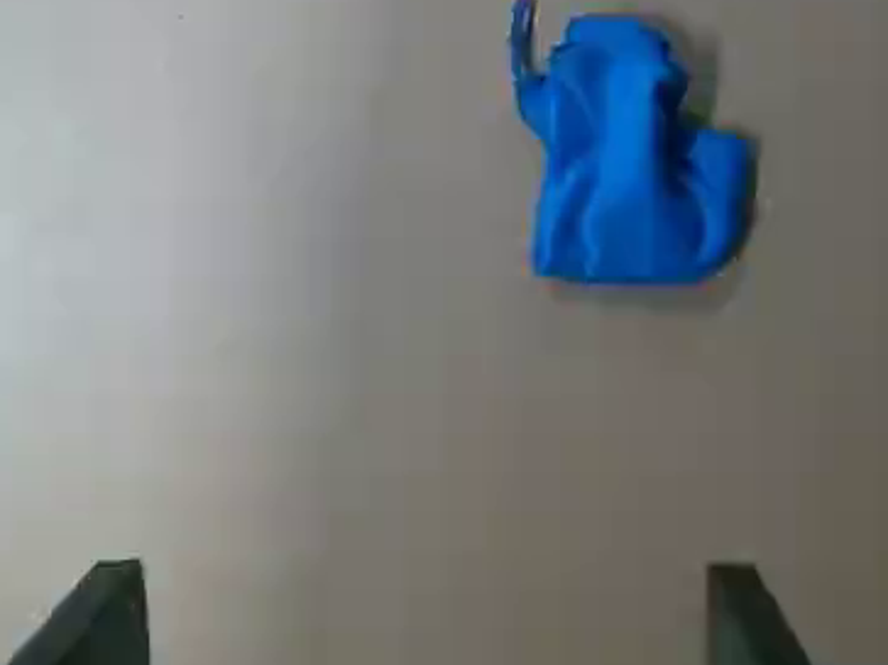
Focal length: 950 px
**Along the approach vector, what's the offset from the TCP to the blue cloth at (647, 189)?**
Approximately 0.356 m.

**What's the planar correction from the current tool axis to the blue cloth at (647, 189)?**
Aligning the claw with the blue cloth at (647, 189) in gripper coordinates takes 0.093 m right and 0.041 m up.

